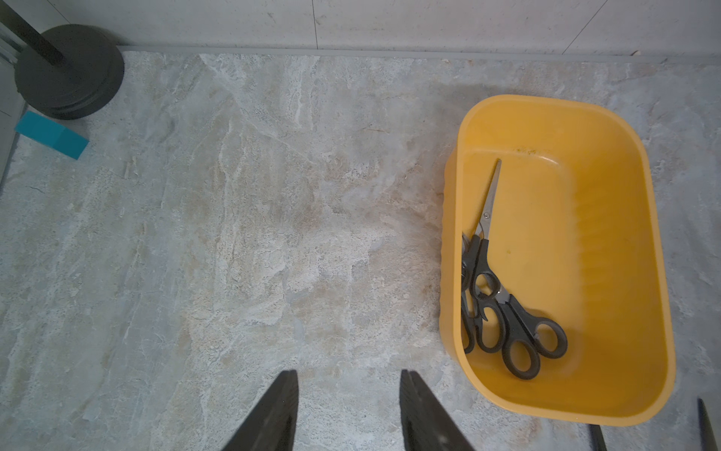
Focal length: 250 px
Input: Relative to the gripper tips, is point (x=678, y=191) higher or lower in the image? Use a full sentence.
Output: Point (x=678, y=191) is higher in the image.
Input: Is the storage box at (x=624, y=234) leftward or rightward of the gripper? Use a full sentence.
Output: The storage box at (x=624, y=234) is positioned to the gripper's right.
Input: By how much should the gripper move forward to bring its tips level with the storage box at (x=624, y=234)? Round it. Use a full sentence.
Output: The forward offset of the storage box at (x=624, y=234) from the gripper's fingertips along the approach axis is 5 in.
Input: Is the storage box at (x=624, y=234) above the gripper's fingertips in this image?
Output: Yes.
